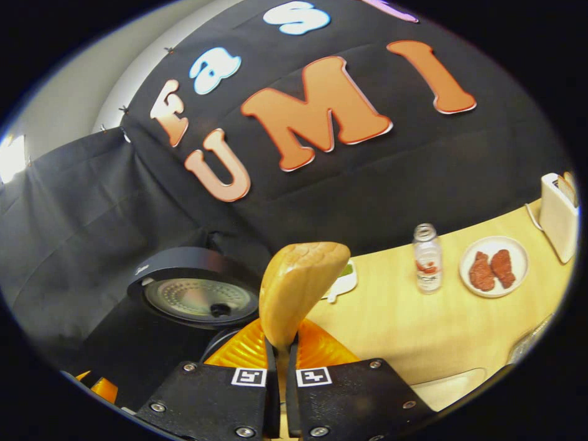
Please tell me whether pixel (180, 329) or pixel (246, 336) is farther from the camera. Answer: Pixel (180, 329)
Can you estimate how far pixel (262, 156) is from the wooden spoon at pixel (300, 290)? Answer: Around 0.609 m
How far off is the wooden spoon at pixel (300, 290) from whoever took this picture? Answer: Around 0.082 m
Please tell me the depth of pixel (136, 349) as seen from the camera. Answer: Around 0.548 m
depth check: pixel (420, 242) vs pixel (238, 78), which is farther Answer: Pixel (238, 78)
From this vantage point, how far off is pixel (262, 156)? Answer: Around 0.617 m
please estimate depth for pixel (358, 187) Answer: Around 0.575 m
